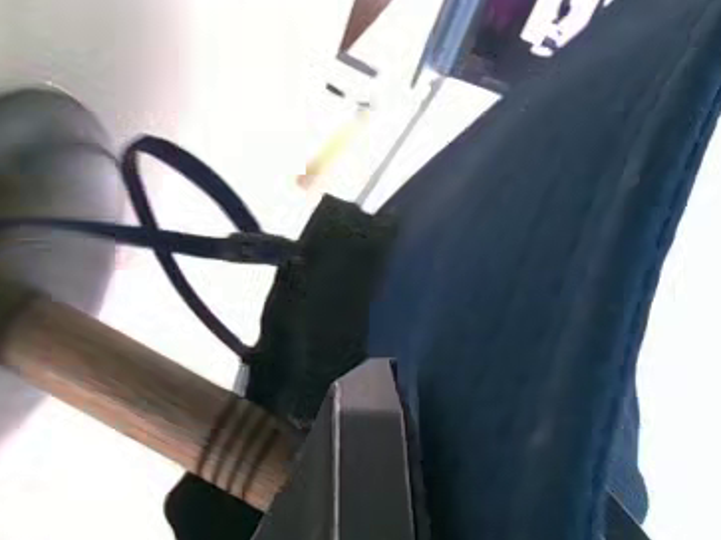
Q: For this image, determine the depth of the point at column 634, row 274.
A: roughly 64 mm
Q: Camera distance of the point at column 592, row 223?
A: roughly 67 mm
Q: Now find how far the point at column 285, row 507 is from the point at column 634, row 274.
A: roughly 37 mm
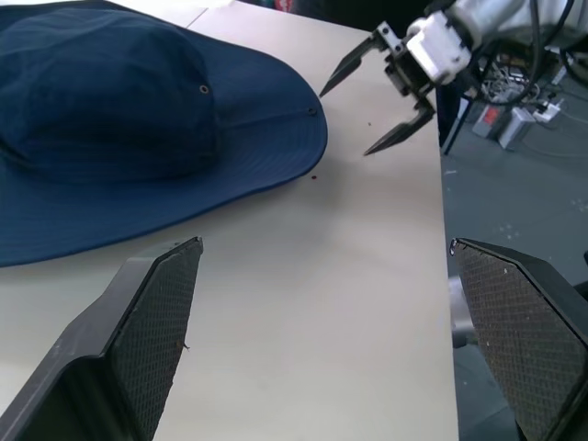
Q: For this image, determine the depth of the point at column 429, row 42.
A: roughly 295 mm
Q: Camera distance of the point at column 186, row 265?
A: roughly 90 mm
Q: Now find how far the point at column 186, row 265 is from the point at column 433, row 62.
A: roughly 288 mm
